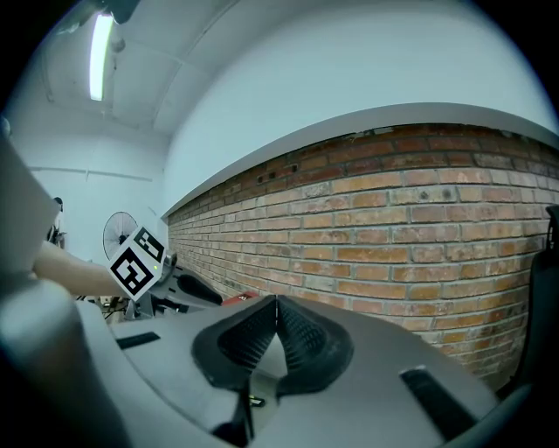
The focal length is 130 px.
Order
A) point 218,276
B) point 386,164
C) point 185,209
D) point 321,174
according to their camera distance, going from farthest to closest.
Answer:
1. point 185,209
2. point 218,276
3. point 321,174
4. point 386,164

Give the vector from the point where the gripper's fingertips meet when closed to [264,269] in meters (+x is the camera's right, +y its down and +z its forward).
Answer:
(-0.068, 0.151, 0.490)

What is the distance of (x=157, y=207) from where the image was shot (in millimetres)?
1757

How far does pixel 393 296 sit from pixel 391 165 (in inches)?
15.95

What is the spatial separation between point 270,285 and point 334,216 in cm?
41.0

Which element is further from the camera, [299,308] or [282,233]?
[282,233]

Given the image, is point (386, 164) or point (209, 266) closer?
point (386, 164)

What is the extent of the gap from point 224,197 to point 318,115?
69.1cm

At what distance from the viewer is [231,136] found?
56.7cm

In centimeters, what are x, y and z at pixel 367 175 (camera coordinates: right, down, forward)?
(28.2, -16.1, 36.8)

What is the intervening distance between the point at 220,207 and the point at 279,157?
20.10 inches

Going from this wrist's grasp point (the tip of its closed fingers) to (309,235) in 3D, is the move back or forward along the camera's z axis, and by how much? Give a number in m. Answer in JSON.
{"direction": "forward", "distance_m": 0.372}

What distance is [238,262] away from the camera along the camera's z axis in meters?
0.70

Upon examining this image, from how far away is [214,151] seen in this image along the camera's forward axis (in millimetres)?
656

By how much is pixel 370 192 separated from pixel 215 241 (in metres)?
0.91

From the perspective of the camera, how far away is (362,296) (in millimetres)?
361

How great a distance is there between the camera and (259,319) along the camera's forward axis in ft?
0.27

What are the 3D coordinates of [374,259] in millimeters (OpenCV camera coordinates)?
(290, 105, 351)

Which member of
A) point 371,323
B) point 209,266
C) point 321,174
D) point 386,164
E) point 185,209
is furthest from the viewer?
point 185,209

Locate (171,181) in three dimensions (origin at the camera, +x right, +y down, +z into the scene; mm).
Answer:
(-1313, -529, 1291)

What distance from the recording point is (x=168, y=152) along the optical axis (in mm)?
1807

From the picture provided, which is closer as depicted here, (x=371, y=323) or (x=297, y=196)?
(x=371, y=323)

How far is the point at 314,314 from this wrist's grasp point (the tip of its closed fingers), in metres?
0.04

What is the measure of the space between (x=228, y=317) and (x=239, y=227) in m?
0.67

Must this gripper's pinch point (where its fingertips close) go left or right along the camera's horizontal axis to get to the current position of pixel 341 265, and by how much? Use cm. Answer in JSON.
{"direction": "right", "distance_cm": 21.1}

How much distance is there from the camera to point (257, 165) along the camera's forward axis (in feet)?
2.13

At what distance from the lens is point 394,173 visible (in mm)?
318
